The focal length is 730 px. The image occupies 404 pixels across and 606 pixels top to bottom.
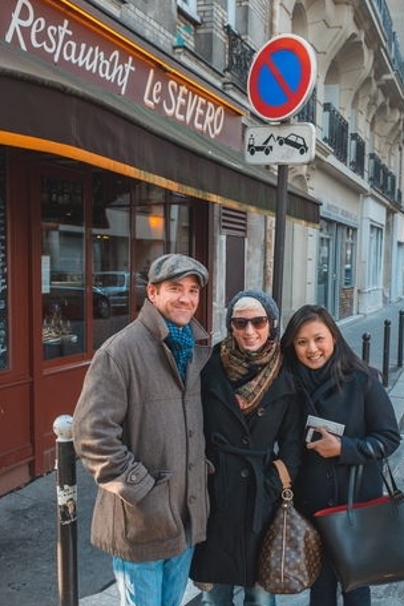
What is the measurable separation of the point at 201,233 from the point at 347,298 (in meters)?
12.3

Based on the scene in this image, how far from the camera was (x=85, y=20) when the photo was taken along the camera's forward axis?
5984 mm

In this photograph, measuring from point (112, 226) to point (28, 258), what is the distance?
1.59 metres

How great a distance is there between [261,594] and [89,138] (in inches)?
102

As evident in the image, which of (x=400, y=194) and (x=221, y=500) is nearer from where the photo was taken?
(x=221, y=500)

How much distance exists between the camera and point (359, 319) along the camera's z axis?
69.1 ft

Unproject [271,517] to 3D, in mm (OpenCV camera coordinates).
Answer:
(276, 849, 2818)

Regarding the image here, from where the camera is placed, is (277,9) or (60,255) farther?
(277,9)

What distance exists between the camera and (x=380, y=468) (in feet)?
9.90

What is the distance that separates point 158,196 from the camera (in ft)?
26.6

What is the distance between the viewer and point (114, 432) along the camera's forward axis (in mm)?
2444

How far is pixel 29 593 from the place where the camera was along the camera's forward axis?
3.85 m

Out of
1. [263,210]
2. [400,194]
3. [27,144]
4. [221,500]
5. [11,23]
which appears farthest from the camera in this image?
[400,194]

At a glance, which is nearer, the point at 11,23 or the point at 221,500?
the point at 221,500

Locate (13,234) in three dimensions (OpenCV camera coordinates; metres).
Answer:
(-1.37, -0.49, 5.39)

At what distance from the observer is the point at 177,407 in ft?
8.56

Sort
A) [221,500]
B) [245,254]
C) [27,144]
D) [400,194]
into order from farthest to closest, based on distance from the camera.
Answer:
[400,194], [245,254], [27,144], [221,500]

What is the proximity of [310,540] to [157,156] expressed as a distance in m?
2.91

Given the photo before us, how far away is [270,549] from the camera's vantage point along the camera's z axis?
275 centimetres

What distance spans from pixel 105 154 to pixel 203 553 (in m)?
2.41

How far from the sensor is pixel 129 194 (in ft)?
24.0

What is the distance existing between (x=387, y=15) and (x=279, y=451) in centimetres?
2307

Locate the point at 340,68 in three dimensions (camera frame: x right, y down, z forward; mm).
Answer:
(3611, -6057, 19148)
